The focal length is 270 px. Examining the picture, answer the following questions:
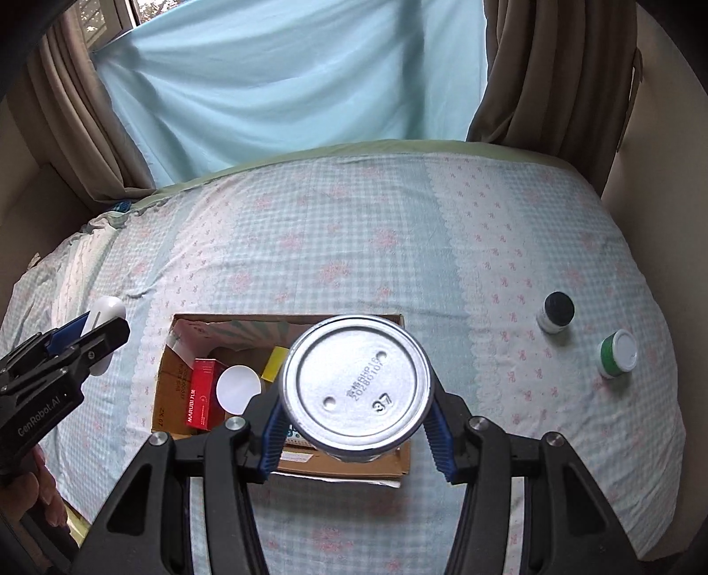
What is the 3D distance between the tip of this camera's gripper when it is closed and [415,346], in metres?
0.044

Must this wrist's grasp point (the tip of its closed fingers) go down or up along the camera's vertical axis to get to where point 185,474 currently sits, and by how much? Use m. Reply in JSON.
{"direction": "down", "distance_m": 0.019}

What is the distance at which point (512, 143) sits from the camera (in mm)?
575

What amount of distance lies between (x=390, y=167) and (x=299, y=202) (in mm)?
216

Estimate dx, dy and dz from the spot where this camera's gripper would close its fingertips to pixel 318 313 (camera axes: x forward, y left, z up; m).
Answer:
(0.277, 0.054, 0.021)

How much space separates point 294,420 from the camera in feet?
0.267

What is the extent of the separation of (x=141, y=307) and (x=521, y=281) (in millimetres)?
753

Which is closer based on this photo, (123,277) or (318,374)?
(318,374)

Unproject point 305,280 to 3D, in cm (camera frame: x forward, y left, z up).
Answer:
(43.7, 7.8, 3.7)

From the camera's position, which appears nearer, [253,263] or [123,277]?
[253,263]

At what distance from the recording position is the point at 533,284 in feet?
1.244

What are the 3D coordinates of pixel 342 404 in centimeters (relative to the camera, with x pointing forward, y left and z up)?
(8.5, 0.4, -3.3)

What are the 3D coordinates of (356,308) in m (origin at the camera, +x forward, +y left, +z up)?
(0.401, -0.003, -0.008)

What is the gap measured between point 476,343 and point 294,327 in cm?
24.8

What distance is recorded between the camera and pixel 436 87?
623 millimetres

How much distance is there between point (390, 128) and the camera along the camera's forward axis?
0.773 m

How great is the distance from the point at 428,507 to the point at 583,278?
456 millimetres

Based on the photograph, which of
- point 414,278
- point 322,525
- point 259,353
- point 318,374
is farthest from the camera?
point 414,278

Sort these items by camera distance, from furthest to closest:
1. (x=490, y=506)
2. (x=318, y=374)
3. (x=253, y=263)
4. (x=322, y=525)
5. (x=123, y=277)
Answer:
(x=123, y=277)
(x=253, y=263)
(x=322, y=525)
(x=318, y=374)
(x=490, y=506)

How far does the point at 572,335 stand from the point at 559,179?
424mm

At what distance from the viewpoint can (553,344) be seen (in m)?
0.330

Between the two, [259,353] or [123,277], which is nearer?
[259,353]

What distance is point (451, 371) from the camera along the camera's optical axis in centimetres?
34.3

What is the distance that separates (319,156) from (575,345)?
0.678 meters

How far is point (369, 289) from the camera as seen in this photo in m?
0.414

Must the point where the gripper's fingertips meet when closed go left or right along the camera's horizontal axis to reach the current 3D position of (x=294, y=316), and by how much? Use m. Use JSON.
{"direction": "left", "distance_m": 0.069}

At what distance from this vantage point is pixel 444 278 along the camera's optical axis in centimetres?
40.5
